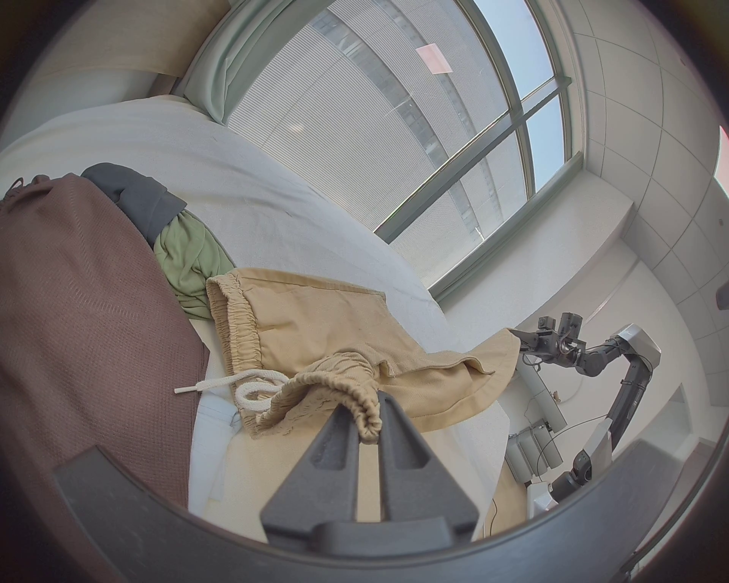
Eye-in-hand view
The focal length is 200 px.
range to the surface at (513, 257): 1.78 m
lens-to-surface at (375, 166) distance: 1.18 m
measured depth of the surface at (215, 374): 0.15 m
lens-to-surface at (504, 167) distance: 1.37 m
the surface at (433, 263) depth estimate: 1.97 m
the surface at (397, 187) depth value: 1.35 m
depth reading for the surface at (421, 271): 2.00 m
